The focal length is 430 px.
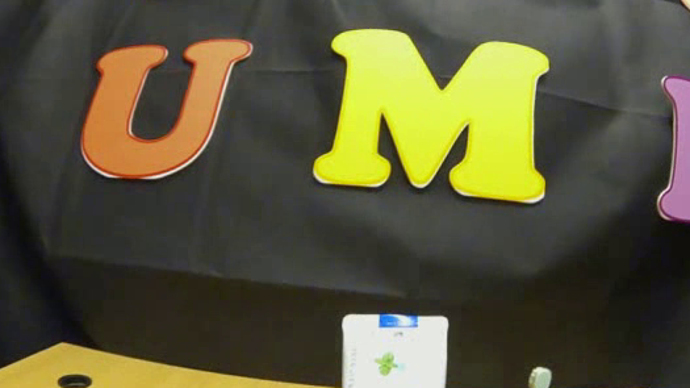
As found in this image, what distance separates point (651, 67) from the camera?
0.60 m

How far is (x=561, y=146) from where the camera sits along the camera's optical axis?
59.8 cm

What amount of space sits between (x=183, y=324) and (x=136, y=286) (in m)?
0.10

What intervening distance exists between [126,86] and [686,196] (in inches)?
38.65

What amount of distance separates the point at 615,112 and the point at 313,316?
2.044 feet

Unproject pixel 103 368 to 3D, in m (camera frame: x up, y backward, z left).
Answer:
(-0.275, -0.514, 0.382)

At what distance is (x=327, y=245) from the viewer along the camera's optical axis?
0.59 meters

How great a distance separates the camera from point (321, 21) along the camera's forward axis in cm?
66.4

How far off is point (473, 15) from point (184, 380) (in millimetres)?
810

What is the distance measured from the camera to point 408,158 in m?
0.61

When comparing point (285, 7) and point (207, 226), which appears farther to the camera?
point (285, 7)

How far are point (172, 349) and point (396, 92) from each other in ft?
1.85

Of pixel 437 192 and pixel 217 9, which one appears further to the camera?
pixel 217 9

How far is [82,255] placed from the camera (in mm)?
581

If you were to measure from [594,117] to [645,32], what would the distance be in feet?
0.94

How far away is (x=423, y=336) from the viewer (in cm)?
12.7

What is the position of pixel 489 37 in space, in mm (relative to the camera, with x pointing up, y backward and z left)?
(311, -640, -229)

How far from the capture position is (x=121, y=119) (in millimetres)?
631

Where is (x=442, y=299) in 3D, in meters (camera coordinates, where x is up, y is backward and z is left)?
(-0.169, -0.570, -0.139)

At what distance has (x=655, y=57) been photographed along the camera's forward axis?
601 mm

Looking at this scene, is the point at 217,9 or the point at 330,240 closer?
the point at 330,240
